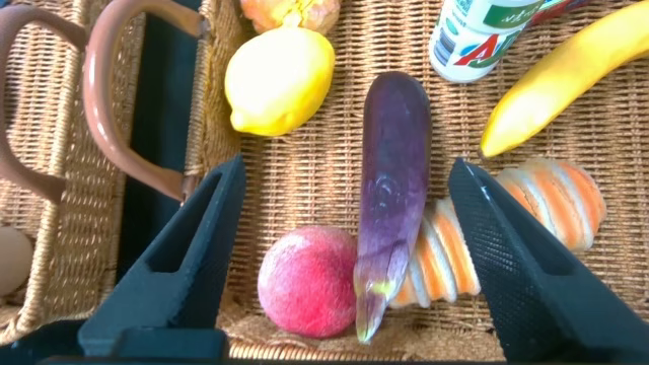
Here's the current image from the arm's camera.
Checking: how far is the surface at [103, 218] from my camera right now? That's 10.3 in.
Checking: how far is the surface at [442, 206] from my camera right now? That's 8.2 in.
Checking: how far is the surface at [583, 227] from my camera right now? That's 7.6 in.
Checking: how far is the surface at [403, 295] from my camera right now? That's 7.9 in.
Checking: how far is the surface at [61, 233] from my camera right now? That's 8.8 in.
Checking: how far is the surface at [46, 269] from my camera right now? That's 8.3 in.
